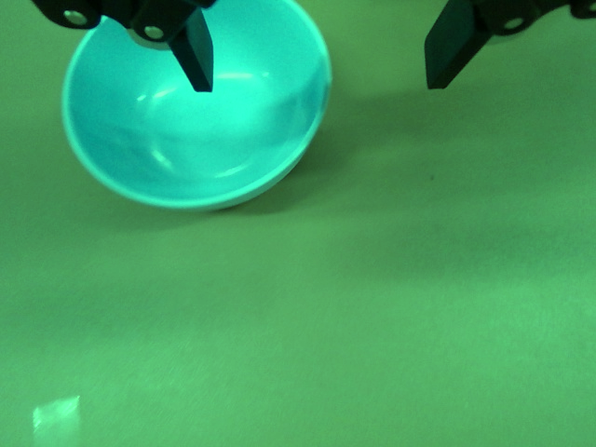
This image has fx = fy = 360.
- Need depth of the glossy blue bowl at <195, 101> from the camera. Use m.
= 0.231
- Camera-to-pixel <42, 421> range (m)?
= 0.192
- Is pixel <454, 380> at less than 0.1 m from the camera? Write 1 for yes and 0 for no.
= 0
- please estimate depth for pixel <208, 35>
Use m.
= 0.141
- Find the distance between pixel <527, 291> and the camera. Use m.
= 0.198
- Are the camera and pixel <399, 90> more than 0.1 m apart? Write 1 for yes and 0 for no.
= 1
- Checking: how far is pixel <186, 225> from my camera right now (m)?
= 0.217
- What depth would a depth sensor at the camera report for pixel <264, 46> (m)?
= 0.214
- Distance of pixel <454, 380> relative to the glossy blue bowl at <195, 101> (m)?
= 0.223
